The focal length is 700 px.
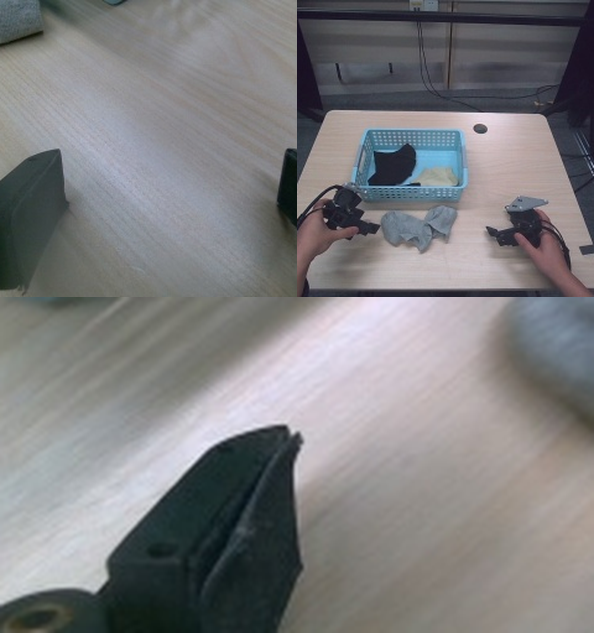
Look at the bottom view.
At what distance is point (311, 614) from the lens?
5.09 inches

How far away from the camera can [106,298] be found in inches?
5.32

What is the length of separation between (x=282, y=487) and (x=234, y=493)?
1.2cm

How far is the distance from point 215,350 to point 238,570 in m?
0.07

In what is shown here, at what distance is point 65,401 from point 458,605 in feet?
0.26

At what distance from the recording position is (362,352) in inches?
5.27

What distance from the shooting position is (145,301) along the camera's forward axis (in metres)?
0.14

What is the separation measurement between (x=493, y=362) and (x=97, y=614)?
92mm

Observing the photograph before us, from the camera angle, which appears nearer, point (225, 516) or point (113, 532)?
point (225, 516)

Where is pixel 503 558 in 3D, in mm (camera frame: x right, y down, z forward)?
(39, 18, 129)

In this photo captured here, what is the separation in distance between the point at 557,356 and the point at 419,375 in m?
0.03

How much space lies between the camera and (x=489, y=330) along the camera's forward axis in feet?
0.44

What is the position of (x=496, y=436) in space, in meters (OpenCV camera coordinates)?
(0.039, -0.006, 0.131)

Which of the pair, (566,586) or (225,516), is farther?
(566,586)

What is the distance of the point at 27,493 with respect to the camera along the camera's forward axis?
0.434 feet

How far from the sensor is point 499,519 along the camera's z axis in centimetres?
13.0

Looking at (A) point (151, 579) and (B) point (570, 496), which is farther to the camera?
(B) point (570, 496)

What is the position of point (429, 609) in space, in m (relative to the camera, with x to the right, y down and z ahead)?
(0.025, 0.027, 0.129)

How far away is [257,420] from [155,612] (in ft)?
0.22

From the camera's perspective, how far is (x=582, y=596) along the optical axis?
12.8cm

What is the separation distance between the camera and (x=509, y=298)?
134 mm
